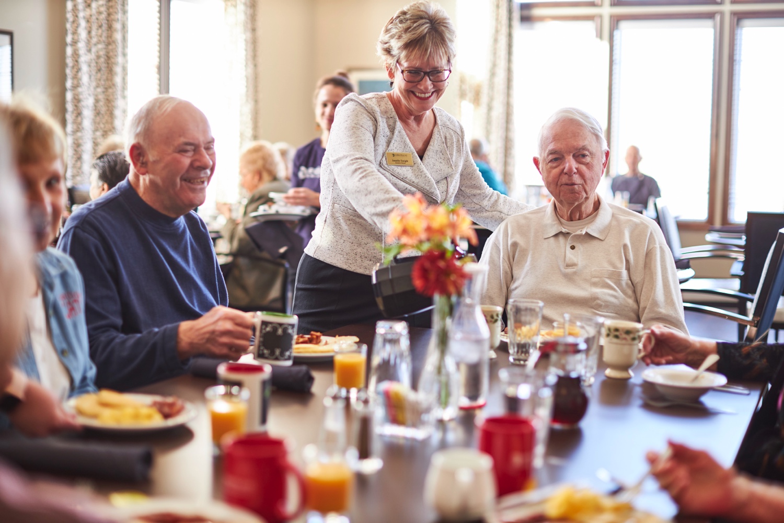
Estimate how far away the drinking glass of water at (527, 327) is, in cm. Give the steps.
Edge pixels: (526, 298), (521, 364)
Physical size: about 16.4 cm
Size in pixels = sqrt((526 - 521)^2 + (364 - 298)^2) = 66 px
Focal length: about 730 px
Distance = focal length * physical size / size in pixels = 730 * 16.4 / 66 = 181.4 cm
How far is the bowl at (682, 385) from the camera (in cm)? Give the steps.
Edge pixels: (641, 376), (726, 382)
Physical size: about 18.8 cm
Size in pixels = sqrt((726 - 641)^2 + (382 - 376)^2) = 85 px
Distance = focal length * physical size / size in pixels = 730 * 18.8 / 85 = 161.5 cm
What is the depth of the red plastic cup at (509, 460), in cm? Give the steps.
Edge pixels: (506, 414), (506, 494)
Physical size: about 11.0 cm
Size in pixels = 494 - 414 = 80 px
Distance = focal length * physical size / size in pixels = 730 * 11.0 / 80 = 100.4 cm
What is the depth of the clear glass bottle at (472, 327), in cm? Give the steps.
Edge pixels: (469, 262), (469, 409)
Physical size: about 26.9 cm
Size in pixels = 409 - 262 = 147 px
Distance = focal length * physical size / size in pixels = 730 * 26.9 / 147 = 133.6 cm
